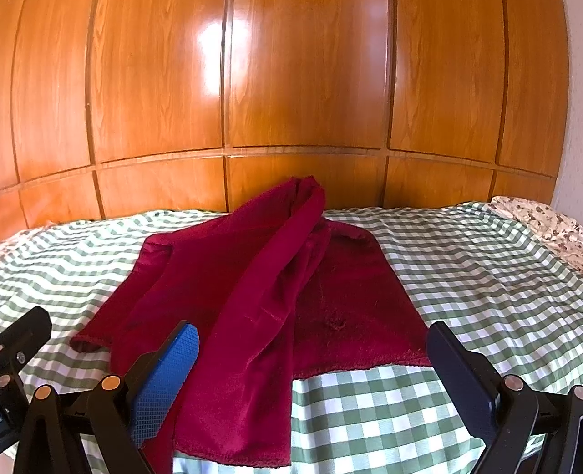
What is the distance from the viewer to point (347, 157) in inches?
26.13

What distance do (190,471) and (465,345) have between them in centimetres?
31.1

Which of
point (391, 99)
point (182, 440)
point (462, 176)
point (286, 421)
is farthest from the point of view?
point (462, 176)

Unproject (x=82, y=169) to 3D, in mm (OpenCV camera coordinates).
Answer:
(-591, -193, 618)

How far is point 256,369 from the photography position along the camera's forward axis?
8.79 inches

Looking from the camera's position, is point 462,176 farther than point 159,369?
Yes

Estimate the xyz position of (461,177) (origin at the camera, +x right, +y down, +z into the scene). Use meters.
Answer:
(0.487, -0.177, 0.698)

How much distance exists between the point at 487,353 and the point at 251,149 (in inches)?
24.10

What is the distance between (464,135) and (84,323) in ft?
3.03

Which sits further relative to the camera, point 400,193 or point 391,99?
point 400,193

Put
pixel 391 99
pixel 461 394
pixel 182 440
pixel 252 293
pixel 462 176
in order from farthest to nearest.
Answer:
pixel 462 176, pixel 391 99, pixel 252 293, pixel 182 440, pixel 461 394

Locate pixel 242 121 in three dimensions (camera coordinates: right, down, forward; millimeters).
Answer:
(-116, -266, 612)

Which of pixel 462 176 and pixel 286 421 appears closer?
pixel 286 421

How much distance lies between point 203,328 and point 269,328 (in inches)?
2.79

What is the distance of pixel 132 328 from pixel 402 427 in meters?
0.28

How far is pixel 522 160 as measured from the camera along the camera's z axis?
67.2 centimetres

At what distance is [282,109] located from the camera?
60.4cm

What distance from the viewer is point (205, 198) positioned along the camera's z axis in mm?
690

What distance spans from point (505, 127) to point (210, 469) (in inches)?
39.12

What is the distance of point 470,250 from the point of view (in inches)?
19.10

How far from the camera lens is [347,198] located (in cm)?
71.2

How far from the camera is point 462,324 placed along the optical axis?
0.980ft

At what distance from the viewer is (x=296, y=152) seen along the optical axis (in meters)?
0.65
